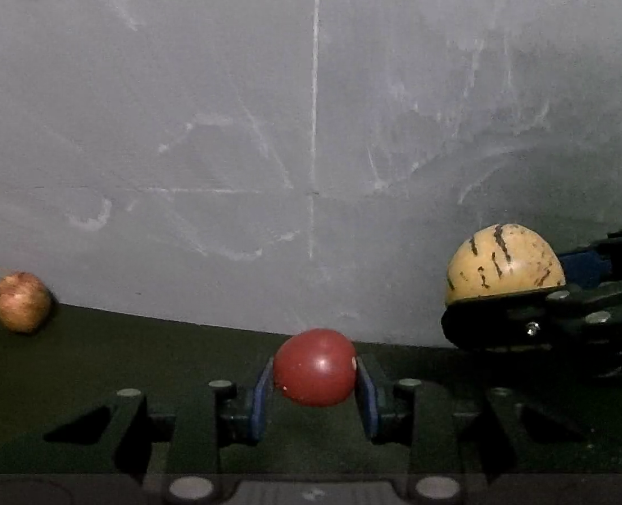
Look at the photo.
Query: How far would I have to move to get from the spot at pixel (597, 139) to the apple at (23, 302) in a straight line? Give it in inches.
Result: It comes to 20.9 inches.
Query: Depth estimate for the table at (129, 359), please. Give it in inches.
Result: Approximately 13.8 inches.
Query: Along the viewing direction, how far away is the wall at (367, 70)? Give it in inches.
Result: I'd say 10.2 inches.
Query: Depth reading at the apple at (23, 302)? Give it in inches.
Result: Approximately 13.6 inches.
